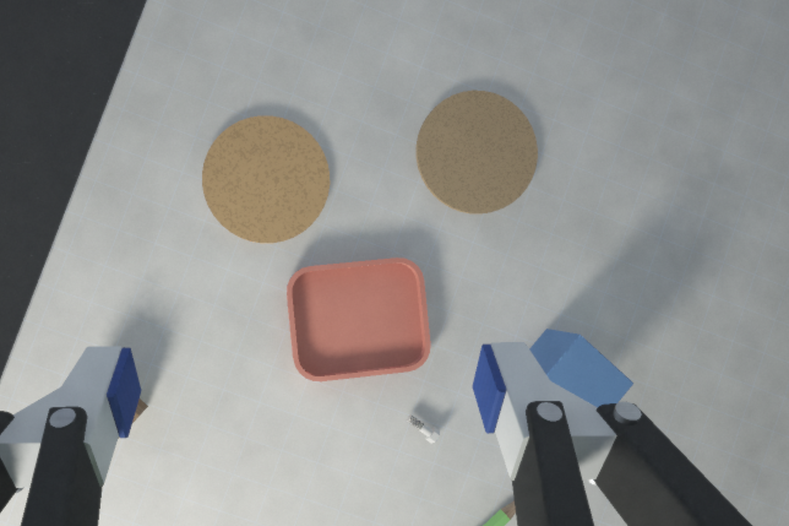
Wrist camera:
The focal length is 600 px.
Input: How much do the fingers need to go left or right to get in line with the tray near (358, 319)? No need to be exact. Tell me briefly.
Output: Just about 4 centimetres right.
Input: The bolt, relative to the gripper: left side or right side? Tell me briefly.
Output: The bolt? right.
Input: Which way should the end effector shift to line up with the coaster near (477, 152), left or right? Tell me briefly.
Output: Confirmed: right.
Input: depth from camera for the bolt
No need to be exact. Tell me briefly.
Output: Maybe 42 centimetres.
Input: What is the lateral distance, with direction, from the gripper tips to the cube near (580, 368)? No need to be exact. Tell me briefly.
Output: 18 centimetres right, approximately.
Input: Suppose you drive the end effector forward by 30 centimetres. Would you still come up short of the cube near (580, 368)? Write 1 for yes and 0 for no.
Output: 0
